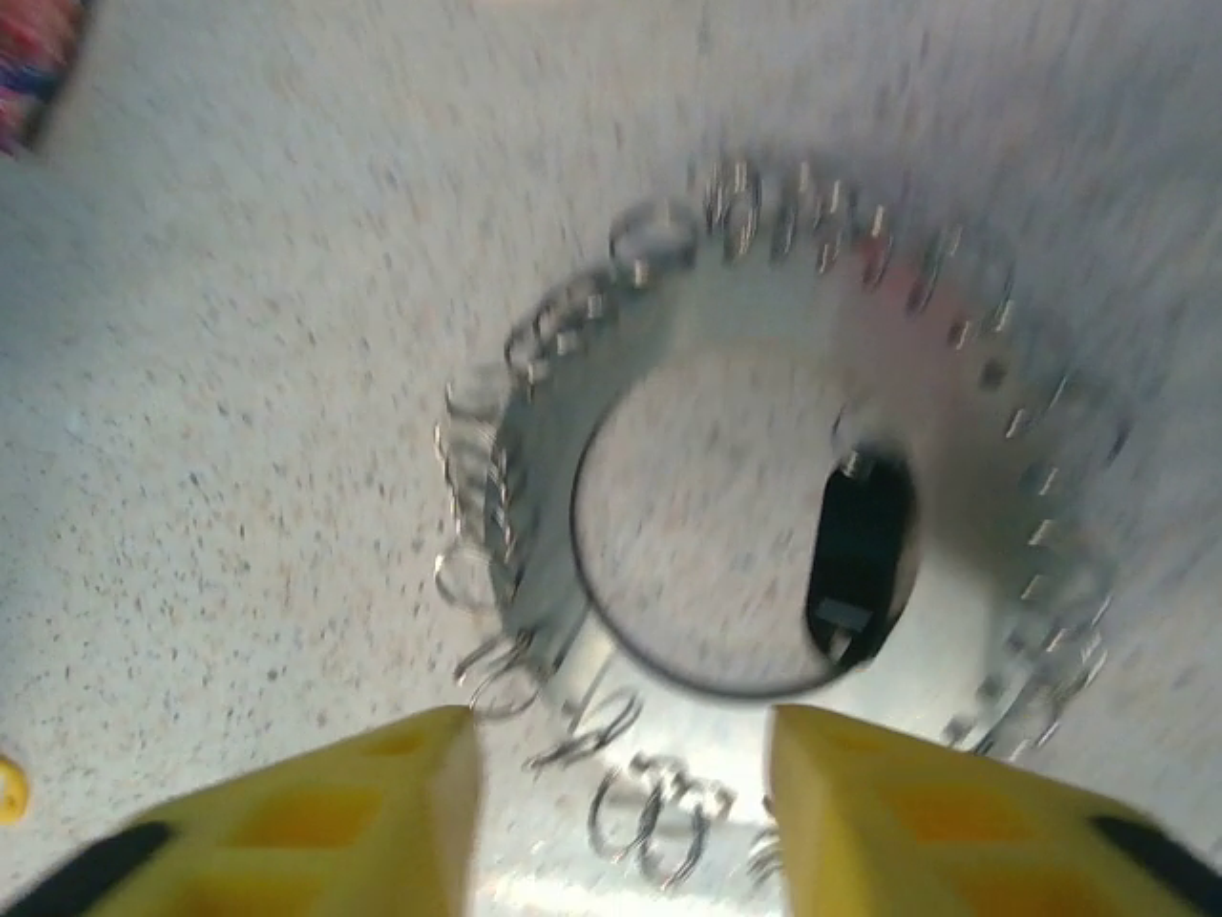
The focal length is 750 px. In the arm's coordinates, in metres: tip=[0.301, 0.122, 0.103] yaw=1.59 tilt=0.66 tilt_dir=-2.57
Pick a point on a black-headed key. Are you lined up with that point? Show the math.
Black-headed key: at (852, 556)
Where the gripper would land if lowered vertically: (772, 643)
Error right in the picture ≈ 0.020 m
Error up in the picture ≈ 0.021 m
Picture right, in the arm's axes = (cos(yaw), sin(yaw)) = (cos(1.59), sin(1.59)) = (-0.019, 1.000)
Picture up, in the arm's axes = (-sin(yaw), cos(yaw)) = (-1.000, -0.019)
Move = error right * picture right + error up * picture up = 0.020 * (-0.019, 1.000) + 0.021 * (-1.000, -0.019) = (-0.021, 0.020) m
Goal = tip + move = (0.301, 0.122) + (-0.021, 0.020) = (0.280, 0.142) m
Length of the move = sqrt((-0.021)^2 + 0.020^2) = 0.029 m
Lined up (within 0.02 m)? 0.029 >= 0.02, so no
